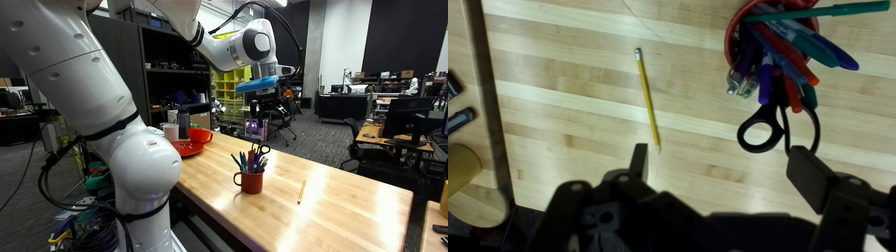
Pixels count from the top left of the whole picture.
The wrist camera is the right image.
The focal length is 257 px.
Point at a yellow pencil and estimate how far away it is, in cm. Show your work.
Pixel: (648, 100)
Opposite edges: (637, 47), (659, 153)
Size in pixels = sqrt((659 - 637)^2 + (153 - 47)^2) = 108 px
True size: about 17.8 cm
Distance from the camera = focal length * true size / size in pixels = 257 * 17.8 / 108 = 42.4 cm
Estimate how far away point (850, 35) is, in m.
0.324
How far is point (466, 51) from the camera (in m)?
0.428
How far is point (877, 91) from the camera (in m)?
0.347
